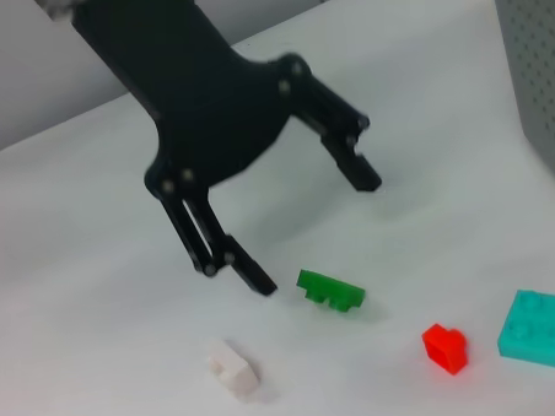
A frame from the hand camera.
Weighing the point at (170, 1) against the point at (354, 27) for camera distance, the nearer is the point at (170, 1).
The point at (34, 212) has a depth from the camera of 560 millimetres.
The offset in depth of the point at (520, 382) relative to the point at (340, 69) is -249 millimetres.
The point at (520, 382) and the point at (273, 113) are 155 millimetres apart.
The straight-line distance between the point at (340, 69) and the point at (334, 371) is 280 millimetres.
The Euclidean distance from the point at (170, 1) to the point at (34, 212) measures 300 millimetres.
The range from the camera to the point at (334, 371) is 351 millimetres.
